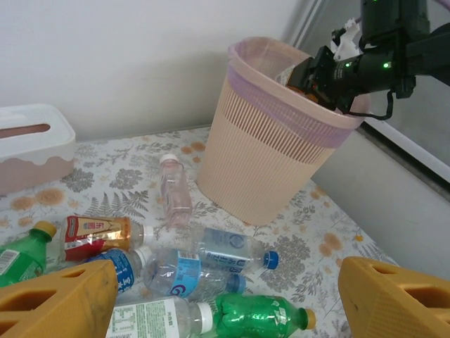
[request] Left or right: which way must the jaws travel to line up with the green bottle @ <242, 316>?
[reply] right
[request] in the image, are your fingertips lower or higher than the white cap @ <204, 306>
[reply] higher
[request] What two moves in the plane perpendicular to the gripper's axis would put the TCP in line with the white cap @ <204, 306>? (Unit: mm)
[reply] 30 mm left; 276 mm down
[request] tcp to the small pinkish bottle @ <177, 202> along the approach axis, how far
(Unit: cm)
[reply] 34.5 cm
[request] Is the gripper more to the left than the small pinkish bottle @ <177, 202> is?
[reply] nope
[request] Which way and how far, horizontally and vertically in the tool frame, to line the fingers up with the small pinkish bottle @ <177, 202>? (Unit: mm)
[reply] 84 mm left; 190 mm down
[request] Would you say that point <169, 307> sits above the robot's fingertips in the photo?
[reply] nope
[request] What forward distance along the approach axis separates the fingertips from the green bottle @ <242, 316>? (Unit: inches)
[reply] 7.7 in
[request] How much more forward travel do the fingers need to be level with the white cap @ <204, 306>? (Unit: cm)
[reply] 20.3 cm
